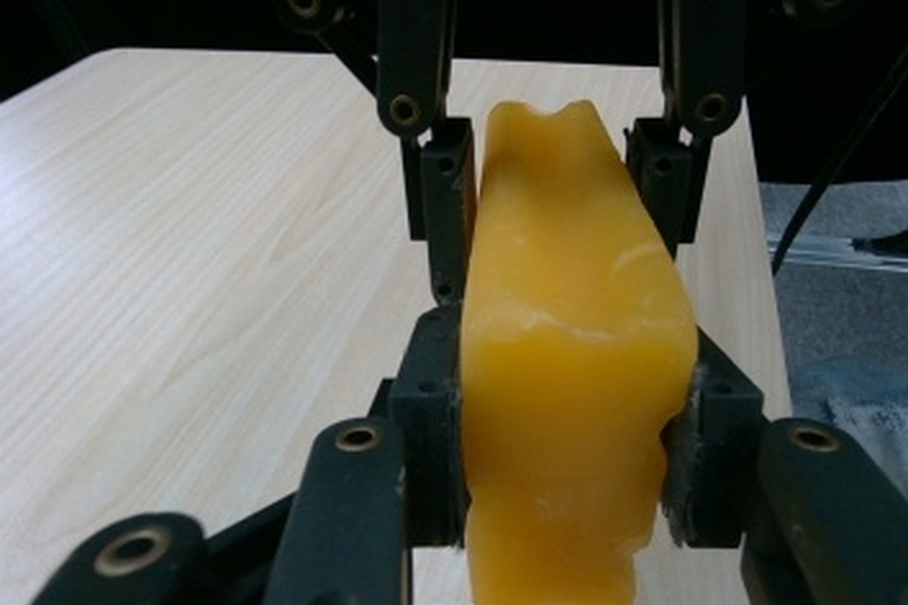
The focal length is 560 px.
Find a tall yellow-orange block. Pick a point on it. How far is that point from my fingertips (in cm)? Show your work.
Where the fingertips would meet: pixel (552, 344), depth ~ 11.4 cm
Tall yellow-orange block: pixel (578, 331), depth ~ 7.1 cm
Forward = object depth - fingertip depth = 7.1 - 11.4 = -4.3 cm
Right of the fingertips ~ 0.0 cm
Down from the fingertips ~ -0.4 cm
Distance = sqrt(forward**2 + right**2 + down**2) = sqrt((-4.3)**2 + 0.0**2 + (-0.4)**2) = 4.3 cm
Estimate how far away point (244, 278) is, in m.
0.291
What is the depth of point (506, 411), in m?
0.074
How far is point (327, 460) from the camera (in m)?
0.066
